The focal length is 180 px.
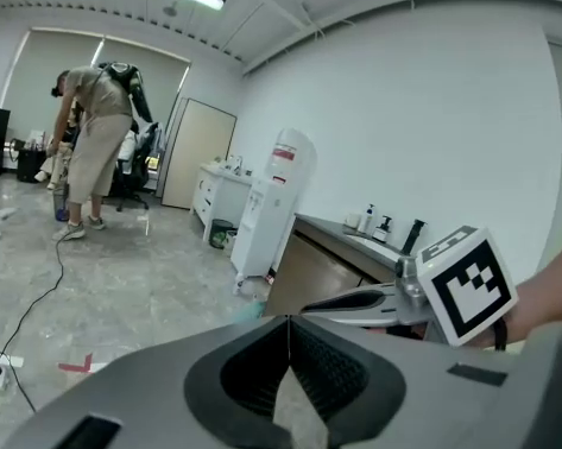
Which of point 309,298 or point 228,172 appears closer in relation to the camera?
point 309,298

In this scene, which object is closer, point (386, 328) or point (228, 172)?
point (386, 328)

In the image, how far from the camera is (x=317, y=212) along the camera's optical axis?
4.414ft

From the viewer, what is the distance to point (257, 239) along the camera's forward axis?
1.47m

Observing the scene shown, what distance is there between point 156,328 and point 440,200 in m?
1.62

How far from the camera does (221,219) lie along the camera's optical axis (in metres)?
2.01

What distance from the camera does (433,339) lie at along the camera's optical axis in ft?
0.30

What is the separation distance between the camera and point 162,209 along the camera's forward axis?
8.045 ft

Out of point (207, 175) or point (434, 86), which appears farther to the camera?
point (207, 175)

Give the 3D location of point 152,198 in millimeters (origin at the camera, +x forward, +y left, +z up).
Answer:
(2760, 2225, 447)

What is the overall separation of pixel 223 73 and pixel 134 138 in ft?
6.96

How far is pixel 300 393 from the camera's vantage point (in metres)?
0.69

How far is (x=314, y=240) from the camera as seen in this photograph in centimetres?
72.2

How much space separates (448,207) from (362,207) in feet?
1.60

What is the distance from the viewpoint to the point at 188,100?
2480 mm

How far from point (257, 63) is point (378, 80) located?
2.55 metres

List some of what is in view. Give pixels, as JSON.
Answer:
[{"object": "white water dispenser", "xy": [272, 206]}, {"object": "bending person", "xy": [95, 146]}]

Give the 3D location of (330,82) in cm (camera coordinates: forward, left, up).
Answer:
(136.5, -44.3, 130.4)
